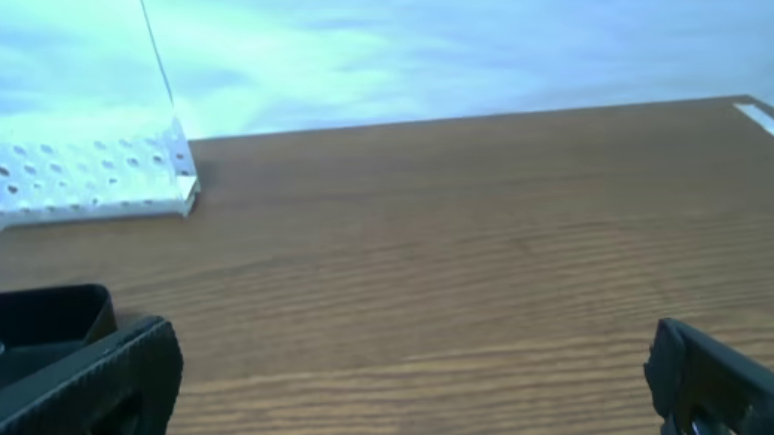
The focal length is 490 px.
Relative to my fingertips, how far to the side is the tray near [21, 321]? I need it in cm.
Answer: Maybe 26.6 cm left.
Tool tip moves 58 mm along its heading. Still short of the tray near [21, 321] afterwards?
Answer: Yes.
